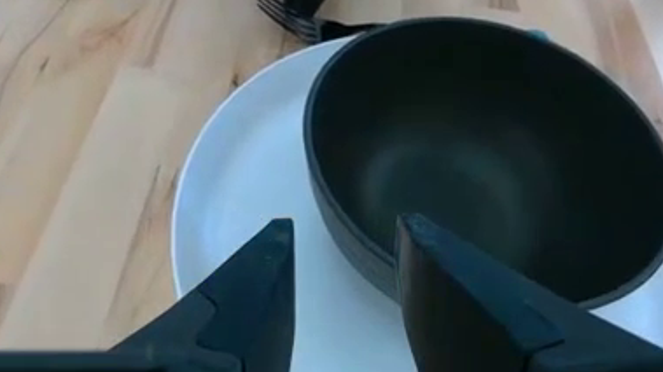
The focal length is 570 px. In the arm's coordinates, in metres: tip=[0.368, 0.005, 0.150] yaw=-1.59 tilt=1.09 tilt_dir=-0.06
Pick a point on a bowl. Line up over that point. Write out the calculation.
Bowl: pixel (473, 130)
Spot straight below the gripper: below the picture
Error right in the picture: about 0.092 m
Error up in the picture: about 0.144 m
Picture right, in the arm's axes = (cos(yaw), sin(yaw)) = (cos(-1.59), sin(-1.59)) = (-0.019, -1.000)
Picture up, in the arm's axes = (-sin(yaw), cos(yaw)) = (1.000, -0.019)
Move = error right * picture right + error up * picture up = 0.092 * (-0.019, -1.000) + 0.144 * (1.000, -0.019) = (0.142, -0.095) m
Target = tip + move = (0.368, 0.005) + (0.142, -0.095) = (0.510, -0.090) m
Length of the move = sqrt(0.142^2 + (-0.095)^2) = 0.171 m
Lined up before moving (within 0.02 m)? 0.171 >= 0.02, so no
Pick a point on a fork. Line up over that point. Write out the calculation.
Fork: pixel (307, 32)
Spot straight below the gripper: below the picture
Error right in the picture: about 0.010 m
Error up in the picture: about 0.254 m
Picture right, in the arm's axes = (cos(yaw), sin(yaw)) = (cos(-1.59), sin(-1.59)) = (-0.019, -1.000)
Picture up, in the arm's axes = (-sin(yaw), cos(yaw)) = (1.000, -0.019)
Move = error right * picture right + error up * picture up = 0.010 * (-0.019, -1.000) + 0.254 * (1.000, -0.019) = (0.254, -0.015) m
Target = tip + move = (0.368, 0.005) + (0.254, -0.015) = (0.622, -0.010) m
Length of the move = sqrt(0.254^2 + (-0.015)^2) = 0.254 m
Lined up before moving (within 0.02 m)? 0.254 >= 0.02, so no
